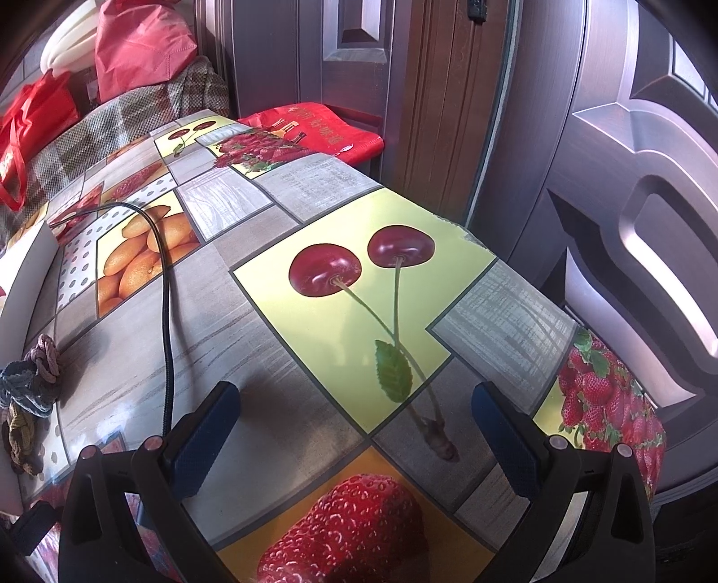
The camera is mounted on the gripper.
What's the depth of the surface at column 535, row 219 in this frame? 32.7cm
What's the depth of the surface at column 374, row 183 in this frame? 19.7cm
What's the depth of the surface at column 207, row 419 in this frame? 7.8cm
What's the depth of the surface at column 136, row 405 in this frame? 9.9cm
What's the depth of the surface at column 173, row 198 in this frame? 20.1cm
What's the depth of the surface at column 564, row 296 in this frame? 34.3cm
